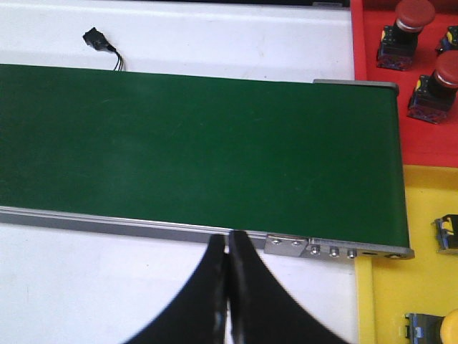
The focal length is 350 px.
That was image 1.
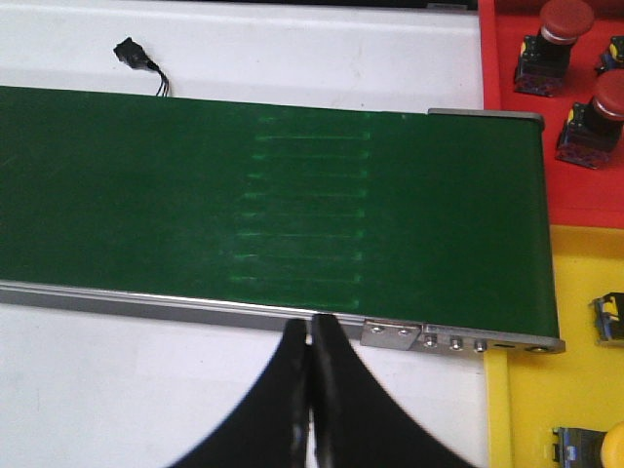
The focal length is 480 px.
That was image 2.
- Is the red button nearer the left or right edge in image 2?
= right
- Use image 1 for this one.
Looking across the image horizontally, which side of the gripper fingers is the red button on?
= right
